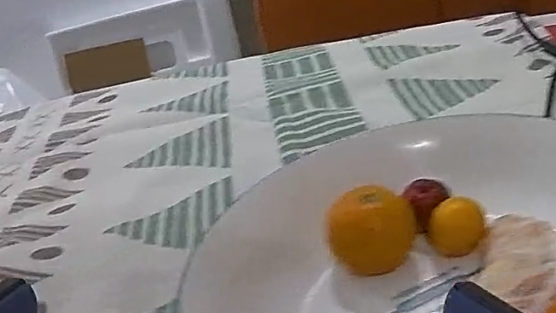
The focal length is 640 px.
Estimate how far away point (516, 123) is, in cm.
27.9
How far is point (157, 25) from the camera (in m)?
1.75
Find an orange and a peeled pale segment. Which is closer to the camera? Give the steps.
Orange: at (372, 225), depth ≈ 25.2 cm
Peeled pale segment: at (528, 271), depth ≈ 21.3 cm
Compare the depths: 21.3 < 25.2
Closer to the camera: peeled pale segment
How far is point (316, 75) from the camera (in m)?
0.49
